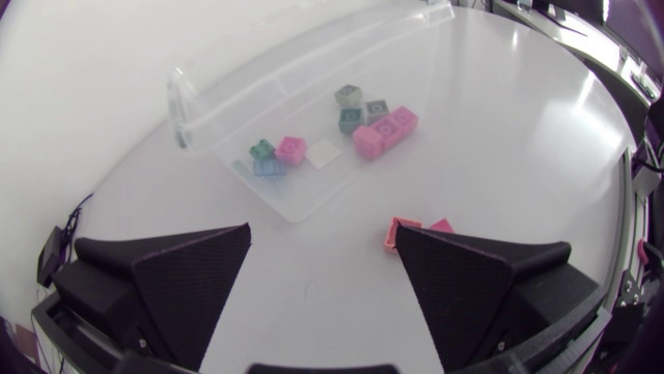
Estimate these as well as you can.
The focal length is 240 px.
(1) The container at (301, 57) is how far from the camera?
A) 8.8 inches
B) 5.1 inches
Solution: B
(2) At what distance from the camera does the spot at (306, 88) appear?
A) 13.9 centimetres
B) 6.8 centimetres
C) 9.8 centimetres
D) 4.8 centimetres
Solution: A
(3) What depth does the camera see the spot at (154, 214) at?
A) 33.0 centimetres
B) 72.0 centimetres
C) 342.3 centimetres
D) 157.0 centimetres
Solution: A
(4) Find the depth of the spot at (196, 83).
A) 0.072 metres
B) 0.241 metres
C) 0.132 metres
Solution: B
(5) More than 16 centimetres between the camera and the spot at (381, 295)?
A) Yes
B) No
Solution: A
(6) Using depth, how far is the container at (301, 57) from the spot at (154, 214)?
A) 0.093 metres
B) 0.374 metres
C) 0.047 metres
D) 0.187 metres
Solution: B
